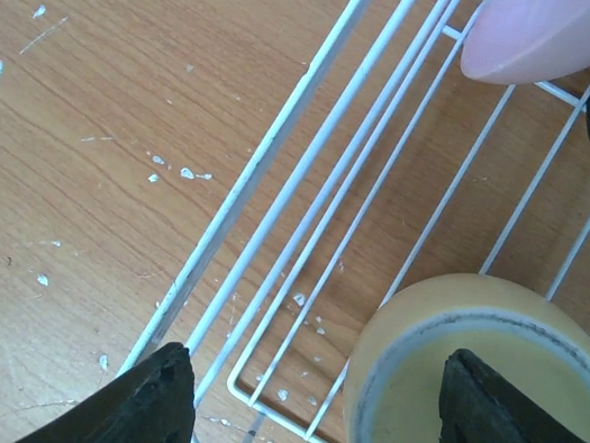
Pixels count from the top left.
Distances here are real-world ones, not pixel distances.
Distance (point (362, 271), point (286, 262)): 4 cm
point (226, 44)–point (535, 147) distance: 16 cm
range to point (286, 262): 21 cm
